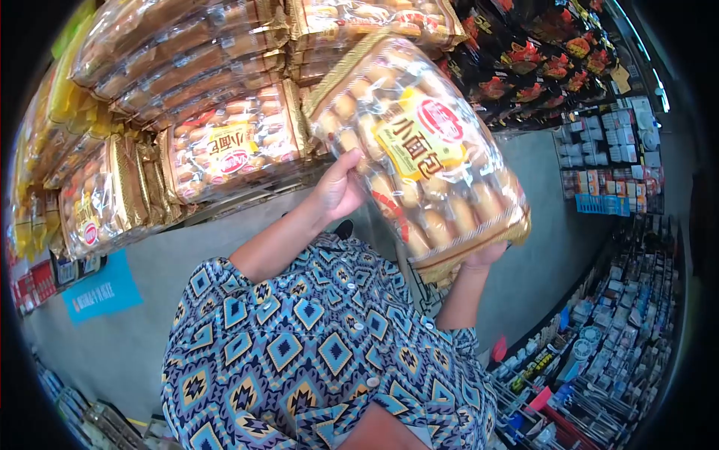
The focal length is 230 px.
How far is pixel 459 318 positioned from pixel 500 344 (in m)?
2.361

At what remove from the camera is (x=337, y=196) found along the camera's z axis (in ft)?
1.149

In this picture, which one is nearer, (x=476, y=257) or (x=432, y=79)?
(x=432, y=79)

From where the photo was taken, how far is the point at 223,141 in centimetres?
39.3

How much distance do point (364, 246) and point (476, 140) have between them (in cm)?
46.8

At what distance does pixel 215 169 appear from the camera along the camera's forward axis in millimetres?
401

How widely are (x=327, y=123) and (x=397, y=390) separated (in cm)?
35.5

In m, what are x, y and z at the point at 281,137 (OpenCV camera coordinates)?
(-0.152, -0.176, 0.426)

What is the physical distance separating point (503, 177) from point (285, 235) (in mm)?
323

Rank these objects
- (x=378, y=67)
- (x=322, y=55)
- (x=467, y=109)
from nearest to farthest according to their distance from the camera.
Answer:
(x=467, y=109) < (x=378, y=67) < (x=322, y=55)

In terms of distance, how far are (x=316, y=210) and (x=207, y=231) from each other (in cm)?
128.9

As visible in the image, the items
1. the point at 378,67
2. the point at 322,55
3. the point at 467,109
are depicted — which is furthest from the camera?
the point at 322,55

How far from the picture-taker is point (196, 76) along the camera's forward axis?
0.265 m

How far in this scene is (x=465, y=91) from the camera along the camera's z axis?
444mm

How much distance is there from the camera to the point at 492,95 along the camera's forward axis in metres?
0.464

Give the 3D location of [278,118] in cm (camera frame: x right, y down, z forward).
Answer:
(-16.2, -21.9, 41.9)

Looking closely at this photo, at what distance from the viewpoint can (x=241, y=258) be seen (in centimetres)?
34.5

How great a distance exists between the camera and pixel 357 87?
0.921ft

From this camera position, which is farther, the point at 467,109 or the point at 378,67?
the point at 378,67

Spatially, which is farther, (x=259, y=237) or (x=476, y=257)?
(x=476, y=257)

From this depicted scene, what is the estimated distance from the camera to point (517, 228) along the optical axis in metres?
0.239

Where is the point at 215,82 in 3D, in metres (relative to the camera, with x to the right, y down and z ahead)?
(-0.266, -0.266, 0.310)

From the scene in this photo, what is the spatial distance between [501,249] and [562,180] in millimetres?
3107
